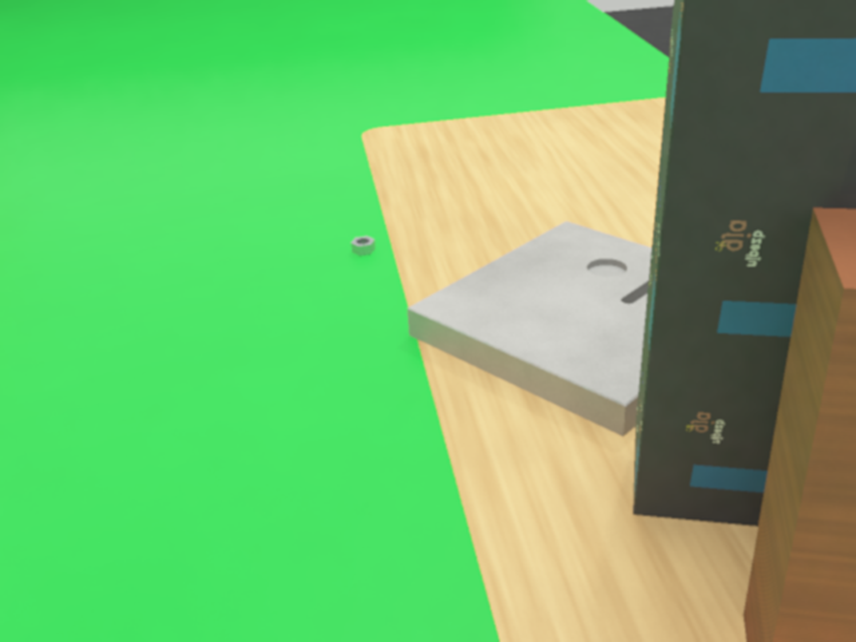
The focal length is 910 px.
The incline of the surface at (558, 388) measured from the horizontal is 90 degrees.
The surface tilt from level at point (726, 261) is 74 degrees.
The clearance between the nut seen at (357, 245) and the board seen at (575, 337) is 65 mm.
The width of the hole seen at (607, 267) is 16 mm.
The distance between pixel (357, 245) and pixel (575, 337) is 132 mm.
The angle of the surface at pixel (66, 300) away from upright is 90 degrees.
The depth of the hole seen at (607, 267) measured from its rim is 3 mm.
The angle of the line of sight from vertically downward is 59 degrees.
